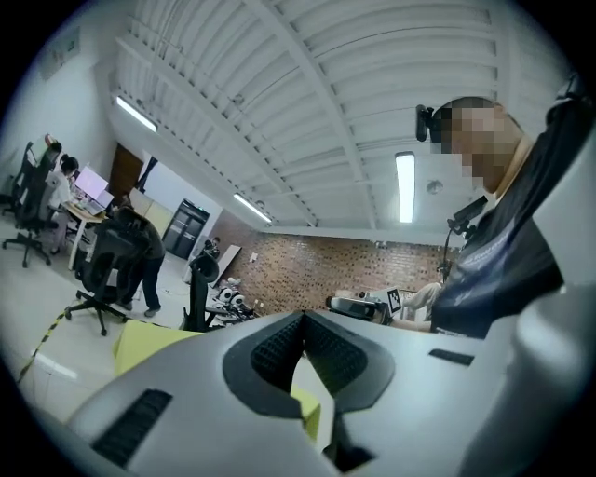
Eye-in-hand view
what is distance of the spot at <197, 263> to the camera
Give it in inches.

34.0 in

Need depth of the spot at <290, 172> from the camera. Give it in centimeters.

243.6 cm

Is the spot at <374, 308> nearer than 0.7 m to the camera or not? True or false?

True

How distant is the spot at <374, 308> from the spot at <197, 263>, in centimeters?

107.1 cm

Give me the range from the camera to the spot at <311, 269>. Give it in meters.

3.171 m

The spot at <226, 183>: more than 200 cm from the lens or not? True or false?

True

